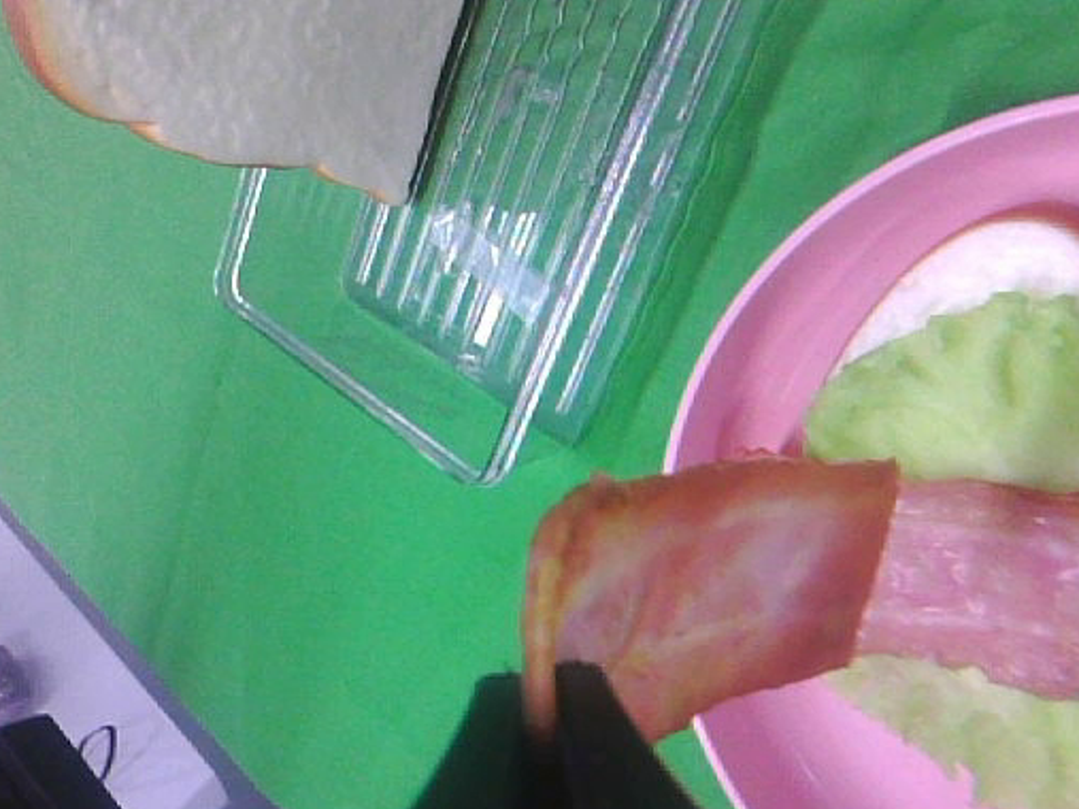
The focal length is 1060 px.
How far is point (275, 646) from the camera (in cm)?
43.2
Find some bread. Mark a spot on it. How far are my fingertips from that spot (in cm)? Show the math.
Where the fingertips would meet: at (522, 745), depth ≈ 12.0 cm
Bread: at (320, 84), depth ≈ 31.5 cm
Forward = object depth - fingertip depth = 31.5 - 12.0 = 19.5 cm
Right of the fingertips ≈ -5.9 cm
Down from the fingertips ≈ -14.5 cm
Total distance = √(forward² + right² + down²) = √(19.5² + (-5.9)² + (-14.5)²) = 25.0 cm
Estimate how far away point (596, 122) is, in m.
0.316
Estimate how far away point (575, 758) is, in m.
0.095
